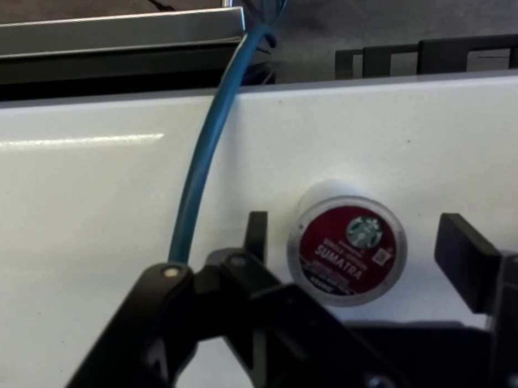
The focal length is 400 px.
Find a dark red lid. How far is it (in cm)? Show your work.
Position in the image: (347, 250)
Edges: (287, 251), (406, 251)
Span in the image = 406 - 287 = 119 px
True span ~ 4.9 cm
Distance from the camera = focal length * true span / span in the image = 400 * 4.9 / 119 = 16.5 cm
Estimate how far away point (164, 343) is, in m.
0.092
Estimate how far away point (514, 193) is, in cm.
19.8
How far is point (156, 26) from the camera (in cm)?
23.3
